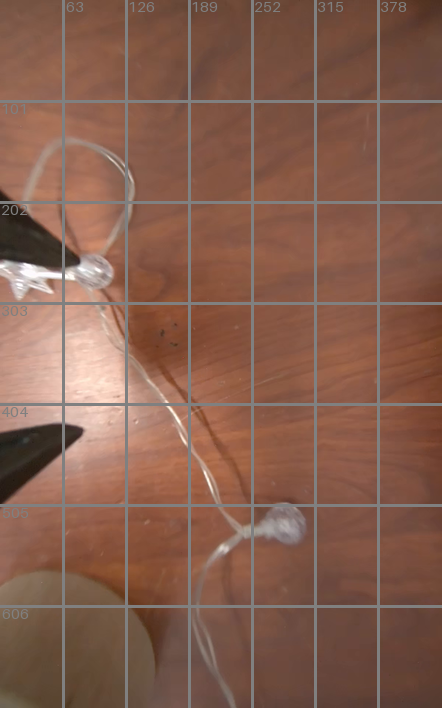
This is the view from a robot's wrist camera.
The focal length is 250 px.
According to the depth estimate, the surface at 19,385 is 14.0 centimeters from the camera.
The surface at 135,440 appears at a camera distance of 13.5 centimeters.
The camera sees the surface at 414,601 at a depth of 12.6 centimeters.
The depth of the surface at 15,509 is 14.5 centimeters.
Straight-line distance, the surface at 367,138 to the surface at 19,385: 20.7 centimeters.
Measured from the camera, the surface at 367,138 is 11.4 centimeters away.
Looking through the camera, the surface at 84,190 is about 12.9 centimeters away.
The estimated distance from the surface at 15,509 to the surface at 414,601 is 20.7 centimeters.
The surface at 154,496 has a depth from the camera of 13.6 centimeters.
